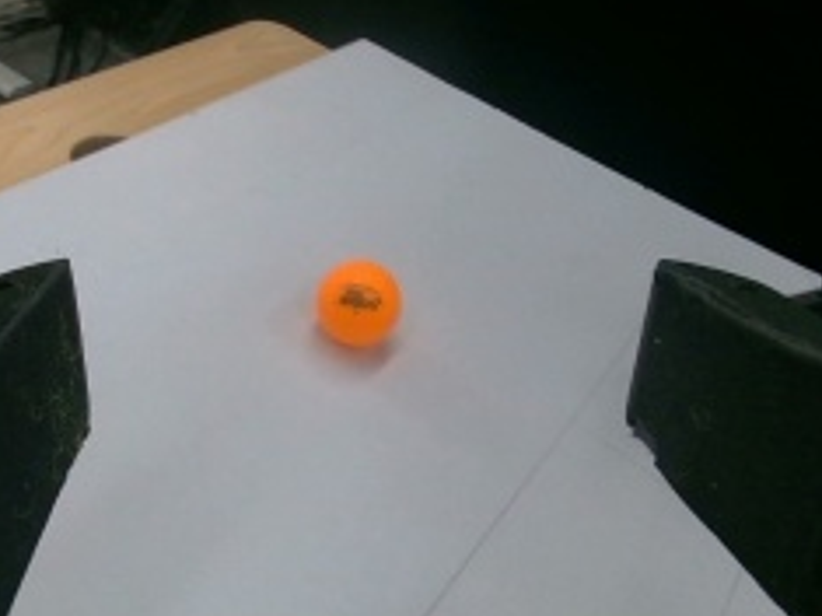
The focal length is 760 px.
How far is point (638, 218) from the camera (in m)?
0.51
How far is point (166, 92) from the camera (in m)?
0.55
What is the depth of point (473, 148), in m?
0.53
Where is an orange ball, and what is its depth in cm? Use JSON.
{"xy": [358, 299], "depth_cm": 34.3}
